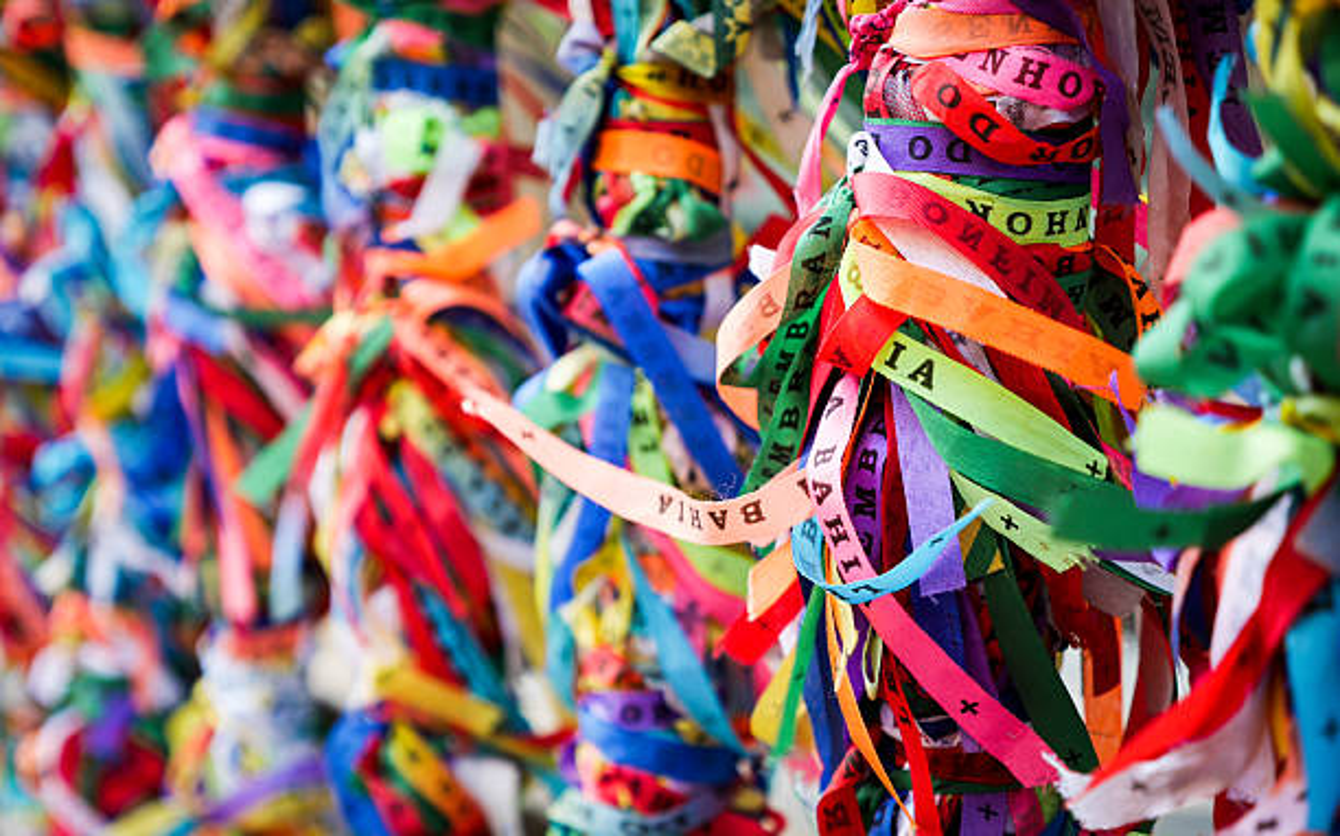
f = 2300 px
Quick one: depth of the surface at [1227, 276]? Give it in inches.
About 17.5 inches
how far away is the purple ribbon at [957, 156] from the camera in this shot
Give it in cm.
About 52.7 centimeters
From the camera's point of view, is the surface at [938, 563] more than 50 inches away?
No
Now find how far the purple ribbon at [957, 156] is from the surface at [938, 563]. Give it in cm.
About 9.3 centimeters
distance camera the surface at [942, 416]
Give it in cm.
About 52.3 centimeters
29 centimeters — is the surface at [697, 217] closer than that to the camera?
No
